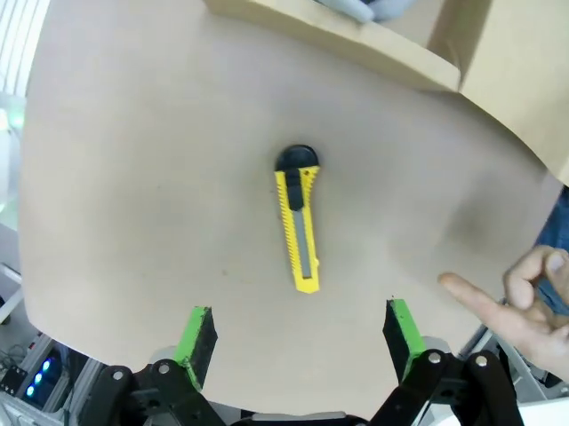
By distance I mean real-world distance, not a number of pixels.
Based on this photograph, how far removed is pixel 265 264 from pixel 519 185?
11.31 inches

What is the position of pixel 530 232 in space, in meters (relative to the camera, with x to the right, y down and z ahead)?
(0.294, 0.016, 0.307)

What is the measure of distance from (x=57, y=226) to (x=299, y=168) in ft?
0.89

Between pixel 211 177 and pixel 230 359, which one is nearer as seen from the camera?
pixel 211 177

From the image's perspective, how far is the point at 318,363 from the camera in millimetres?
368

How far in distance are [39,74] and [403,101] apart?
1.154 feet

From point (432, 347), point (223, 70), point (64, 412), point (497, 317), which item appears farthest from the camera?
point (64, 412)

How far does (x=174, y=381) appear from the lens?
89 mm

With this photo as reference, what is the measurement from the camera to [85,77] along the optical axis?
23.7cm

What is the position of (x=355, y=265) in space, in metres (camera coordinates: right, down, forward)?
(0.070, 0.046, 0.313)

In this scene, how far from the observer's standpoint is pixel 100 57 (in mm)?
231

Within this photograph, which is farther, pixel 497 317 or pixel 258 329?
pixel 258 329

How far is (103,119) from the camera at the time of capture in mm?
253

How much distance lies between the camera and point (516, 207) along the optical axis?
293 mm

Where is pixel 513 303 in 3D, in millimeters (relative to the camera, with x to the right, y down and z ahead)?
(160, 59, 180)

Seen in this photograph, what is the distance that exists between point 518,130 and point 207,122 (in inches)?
9.73

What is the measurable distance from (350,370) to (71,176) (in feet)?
1.30

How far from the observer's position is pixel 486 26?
0.498ft

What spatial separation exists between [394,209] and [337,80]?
129 mm

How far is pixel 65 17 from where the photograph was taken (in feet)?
0.69

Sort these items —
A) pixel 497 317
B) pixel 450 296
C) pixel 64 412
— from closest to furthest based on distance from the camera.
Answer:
pixel 497 317 < pixel 450 296 < pixel 64 412

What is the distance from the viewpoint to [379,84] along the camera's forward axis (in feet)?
0.81

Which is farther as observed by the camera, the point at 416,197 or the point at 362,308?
the point at 362,308
